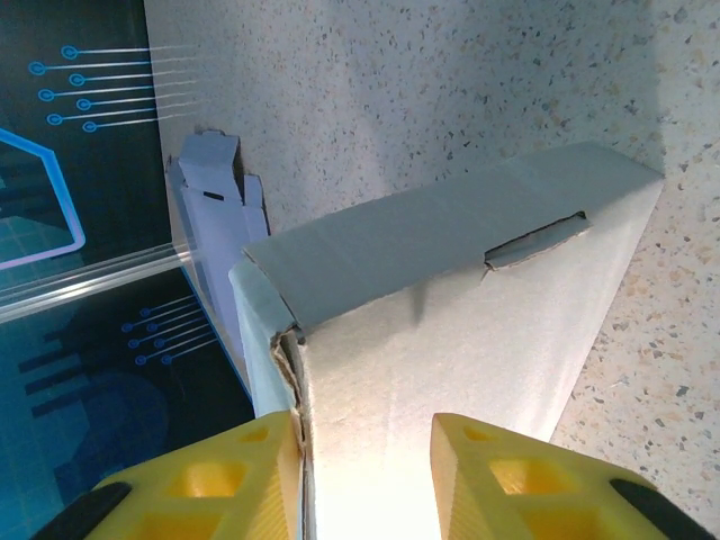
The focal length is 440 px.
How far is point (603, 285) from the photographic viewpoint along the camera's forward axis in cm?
14.7

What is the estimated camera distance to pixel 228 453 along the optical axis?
73 mm

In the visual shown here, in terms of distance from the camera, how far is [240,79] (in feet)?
1.193

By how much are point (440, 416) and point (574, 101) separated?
0.404 ft

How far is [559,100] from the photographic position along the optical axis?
0.507 feet

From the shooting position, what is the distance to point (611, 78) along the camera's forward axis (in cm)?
13.9

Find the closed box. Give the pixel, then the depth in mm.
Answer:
(450, 293), 92 mm

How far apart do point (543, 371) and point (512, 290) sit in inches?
2.36

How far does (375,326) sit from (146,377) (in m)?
0.808

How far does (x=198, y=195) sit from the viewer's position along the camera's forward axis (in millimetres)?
492

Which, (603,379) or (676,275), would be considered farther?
(603,379)

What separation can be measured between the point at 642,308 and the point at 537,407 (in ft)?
0.172

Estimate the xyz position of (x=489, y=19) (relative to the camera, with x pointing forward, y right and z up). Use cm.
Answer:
(16.6, 4.9, 9.7)

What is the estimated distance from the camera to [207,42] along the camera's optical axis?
39.5 cm

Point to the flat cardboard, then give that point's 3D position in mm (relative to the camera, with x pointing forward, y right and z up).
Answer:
(214,214), at (479, -161, 66)

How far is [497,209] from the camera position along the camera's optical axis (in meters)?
0.106

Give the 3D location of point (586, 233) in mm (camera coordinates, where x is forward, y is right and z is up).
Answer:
(116, 59, 11)

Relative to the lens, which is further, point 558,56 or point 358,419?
point 558,56

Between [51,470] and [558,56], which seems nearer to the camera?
[558,56]
